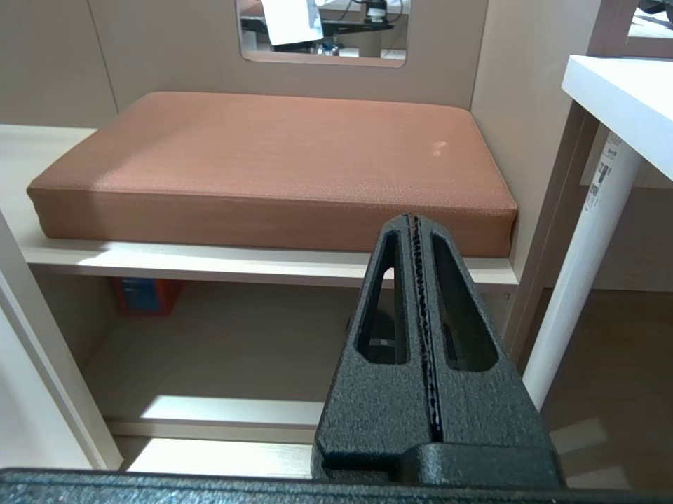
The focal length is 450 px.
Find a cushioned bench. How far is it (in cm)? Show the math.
Pixel: (282, 164)
Edges: (54, 161), (505, 183)
Span in the image = sqrt((505 - 54)**2 + (183 - 161)**2) = 452 px
Actual span ~ 64.4 cm
Distance from the camera = focal length * actual span / span in the image = 450 * 64.4 / 452 = 64.1 cm
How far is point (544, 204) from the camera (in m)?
0.54
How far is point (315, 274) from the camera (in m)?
0.61
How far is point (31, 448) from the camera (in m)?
0.68
